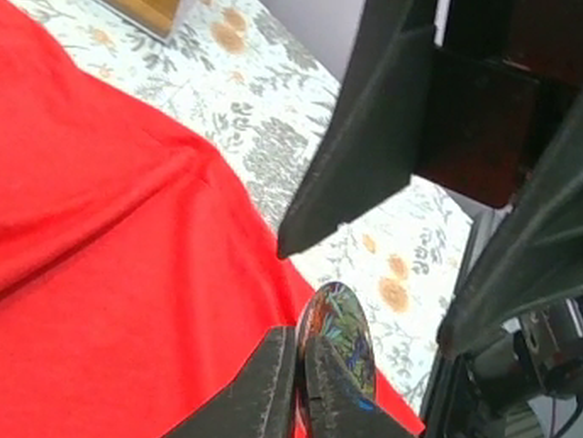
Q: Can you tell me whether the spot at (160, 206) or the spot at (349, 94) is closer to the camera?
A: the spot at (349, 94)
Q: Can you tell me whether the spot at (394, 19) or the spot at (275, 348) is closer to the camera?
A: the spot at (275, 348)
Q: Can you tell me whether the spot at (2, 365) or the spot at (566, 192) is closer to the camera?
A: the spot at (566, 192)
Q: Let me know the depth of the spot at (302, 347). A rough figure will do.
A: 139 mm
